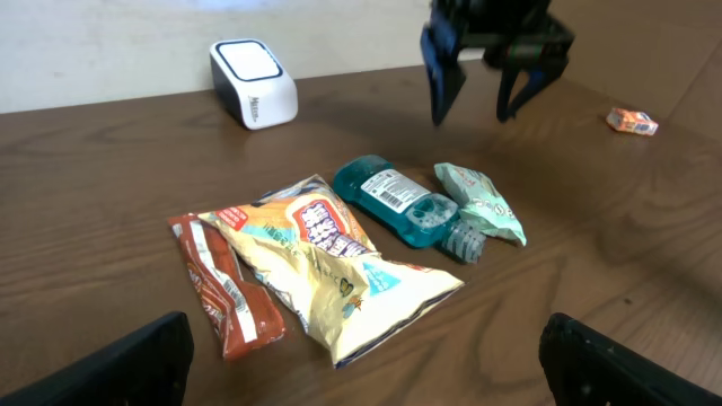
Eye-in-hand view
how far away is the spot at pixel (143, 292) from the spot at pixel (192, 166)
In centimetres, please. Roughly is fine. 18cm
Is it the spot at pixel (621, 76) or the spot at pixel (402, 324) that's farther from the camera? the spot at pixel (621, 76)
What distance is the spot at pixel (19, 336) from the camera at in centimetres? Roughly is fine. 26cm
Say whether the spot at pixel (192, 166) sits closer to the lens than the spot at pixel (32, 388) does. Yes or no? no
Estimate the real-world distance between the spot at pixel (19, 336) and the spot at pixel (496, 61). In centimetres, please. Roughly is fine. 41cm
